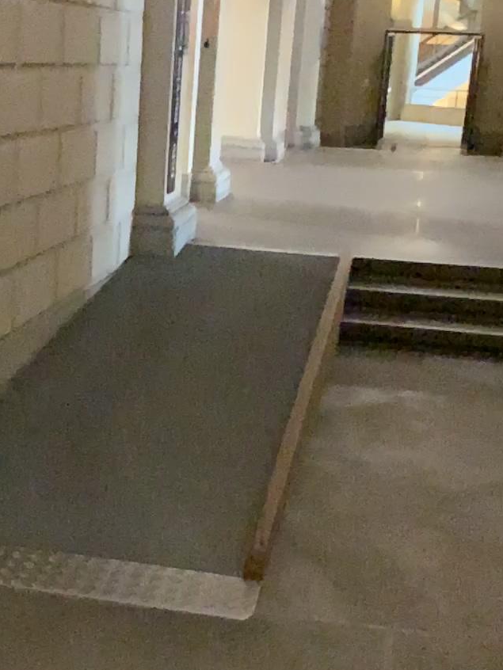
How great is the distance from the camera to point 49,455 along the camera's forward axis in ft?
15.0

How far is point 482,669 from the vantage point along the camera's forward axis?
3434mm

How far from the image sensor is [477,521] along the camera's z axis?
455 centimetres

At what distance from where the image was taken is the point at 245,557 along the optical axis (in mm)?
3975
